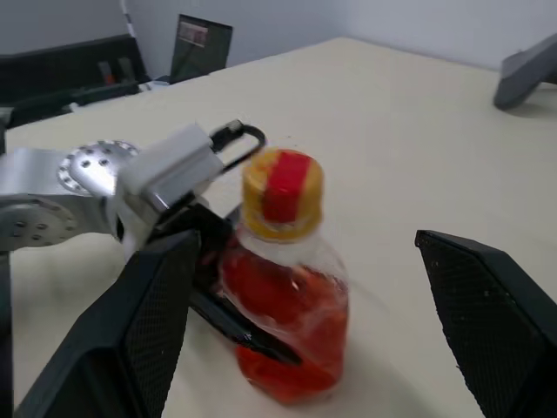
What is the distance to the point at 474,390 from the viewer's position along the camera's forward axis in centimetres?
7.5

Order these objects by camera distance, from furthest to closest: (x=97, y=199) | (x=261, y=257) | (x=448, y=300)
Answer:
(x=97, y=199), (x=261, y=257), (x=448, y=300)

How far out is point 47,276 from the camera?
1.090 feet

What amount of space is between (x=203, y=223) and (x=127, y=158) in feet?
0.314

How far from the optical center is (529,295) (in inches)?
2.54

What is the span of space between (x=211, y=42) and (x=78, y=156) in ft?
2.596

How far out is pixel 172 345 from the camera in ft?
0.259

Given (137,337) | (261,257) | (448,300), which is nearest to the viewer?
(137,337)

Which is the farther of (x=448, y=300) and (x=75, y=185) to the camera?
(x=75, y=185)

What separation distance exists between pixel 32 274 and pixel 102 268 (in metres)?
0.069

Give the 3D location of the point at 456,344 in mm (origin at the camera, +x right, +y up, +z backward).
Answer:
(44, -33, -82)

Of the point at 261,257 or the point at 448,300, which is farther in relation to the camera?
the point at 261,257

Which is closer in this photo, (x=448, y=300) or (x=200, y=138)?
(x=448, y=300)

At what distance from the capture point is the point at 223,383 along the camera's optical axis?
0.769 feet

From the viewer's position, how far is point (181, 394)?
0.233m

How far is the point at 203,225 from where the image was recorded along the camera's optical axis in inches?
7.82

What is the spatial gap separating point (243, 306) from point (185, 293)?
62mm

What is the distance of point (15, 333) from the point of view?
0.287 meters

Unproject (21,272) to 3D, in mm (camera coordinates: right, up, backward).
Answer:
(-248, -62, -334)

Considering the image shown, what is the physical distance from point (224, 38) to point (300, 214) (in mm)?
893

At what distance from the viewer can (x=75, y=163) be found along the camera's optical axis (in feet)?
0.793

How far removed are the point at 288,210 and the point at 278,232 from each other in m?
0.011

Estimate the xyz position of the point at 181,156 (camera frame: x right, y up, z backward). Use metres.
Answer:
(-0.042, 0.024, -0.158)
